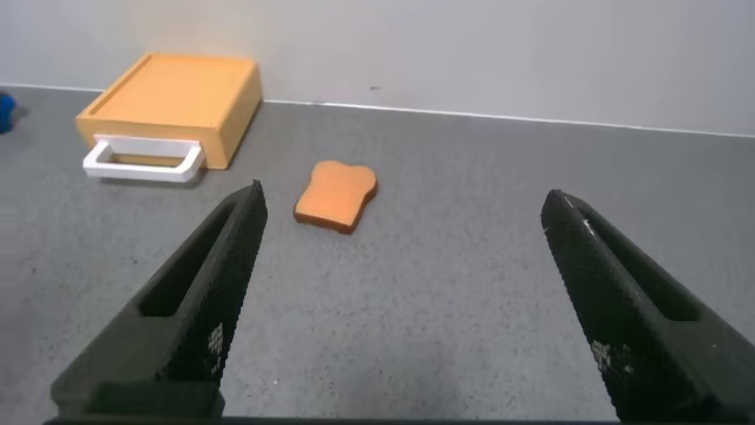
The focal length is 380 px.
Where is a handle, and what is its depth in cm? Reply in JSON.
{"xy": [130, 145], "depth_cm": 54.0}
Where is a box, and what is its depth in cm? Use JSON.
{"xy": [184, 98], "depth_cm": 57.5}
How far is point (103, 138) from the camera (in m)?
0.535
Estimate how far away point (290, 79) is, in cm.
68.9
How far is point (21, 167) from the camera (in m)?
0.559
